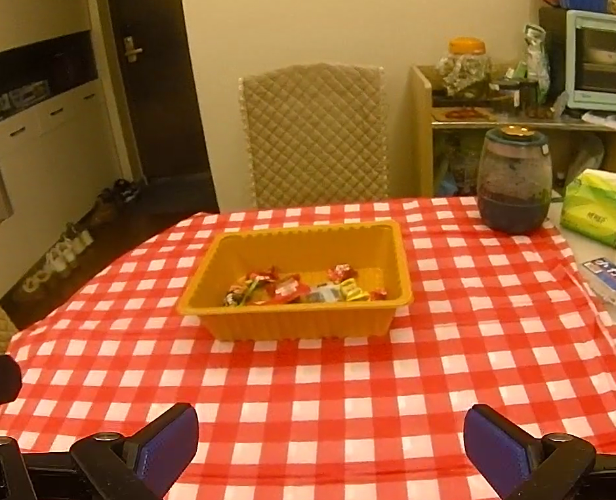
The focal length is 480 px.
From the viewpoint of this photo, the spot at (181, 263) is 81.9 centimeters away.
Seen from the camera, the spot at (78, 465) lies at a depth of 7.9 centimeters.
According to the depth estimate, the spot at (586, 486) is 7.5 centimeters from the camera.
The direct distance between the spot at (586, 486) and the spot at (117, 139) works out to 366.0 centimeters.
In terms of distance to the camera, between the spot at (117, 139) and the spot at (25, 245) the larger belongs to the spot at (117, 139).
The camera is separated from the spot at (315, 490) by 40.6 centimeters.
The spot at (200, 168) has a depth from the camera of 350.8 centimeters.
